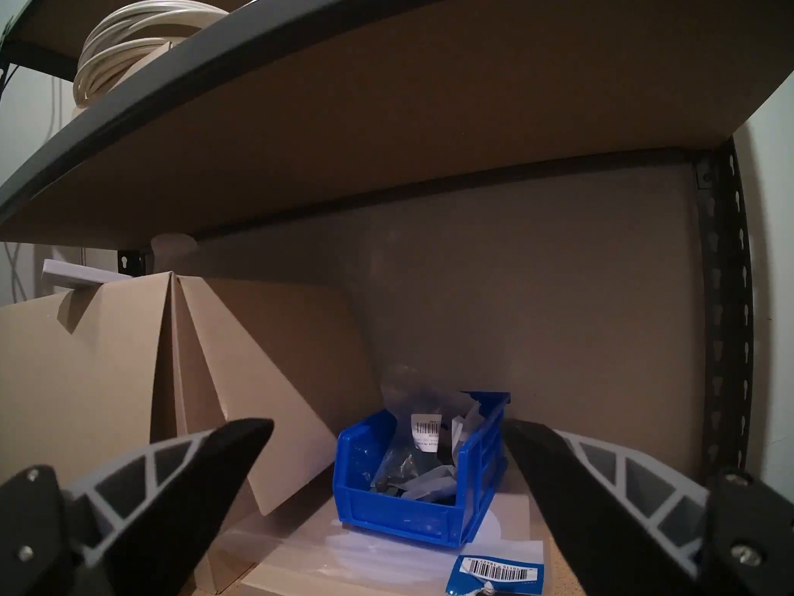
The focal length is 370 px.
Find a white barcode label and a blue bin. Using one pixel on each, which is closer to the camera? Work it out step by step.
White barcode label: at (479, 567), depth ≈ 21.6 cm
Blue bin: at (428, 522), depth ≈ 24.7 cm
Comparison: 21.6 < 24.7
Answer: white barcode label
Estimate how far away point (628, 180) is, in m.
0.374
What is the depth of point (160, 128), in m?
0.229
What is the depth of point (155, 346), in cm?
24.3
